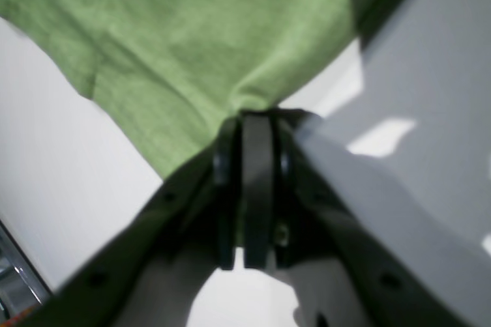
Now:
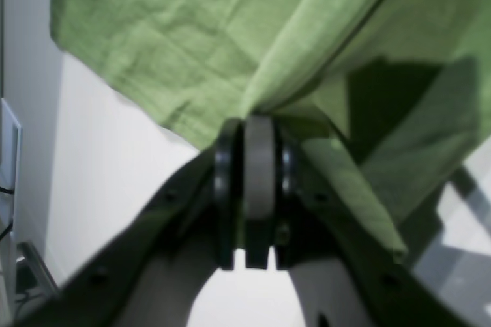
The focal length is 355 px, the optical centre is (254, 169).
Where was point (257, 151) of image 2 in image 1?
moved
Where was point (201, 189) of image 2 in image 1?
on the gripper
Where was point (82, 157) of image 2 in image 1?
out of view
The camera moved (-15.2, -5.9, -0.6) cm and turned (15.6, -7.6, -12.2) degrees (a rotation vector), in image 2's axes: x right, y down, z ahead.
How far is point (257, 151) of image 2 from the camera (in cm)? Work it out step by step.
In image 1: it moved, so can't triangulate
Depth ≈ 9.6 cm
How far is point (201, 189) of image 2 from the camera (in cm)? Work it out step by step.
In image 1: it moves with the camera, so can't triangulate
Depth ≈ 9.1 cm
